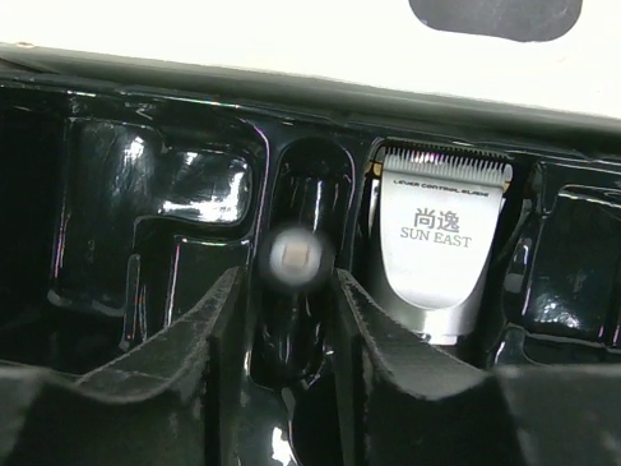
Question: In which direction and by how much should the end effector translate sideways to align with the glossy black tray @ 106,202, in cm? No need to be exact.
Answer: Probably 8 centimeters to the left.

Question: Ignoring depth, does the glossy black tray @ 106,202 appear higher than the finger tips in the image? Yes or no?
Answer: Yes.

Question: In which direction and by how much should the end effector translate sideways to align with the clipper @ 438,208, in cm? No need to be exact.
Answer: Probably 5 centimeters to the right.

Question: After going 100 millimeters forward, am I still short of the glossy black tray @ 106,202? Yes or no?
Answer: No

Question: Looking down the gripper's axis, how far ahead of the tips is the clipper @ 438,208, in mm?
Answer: Approx. 22 millimeters.

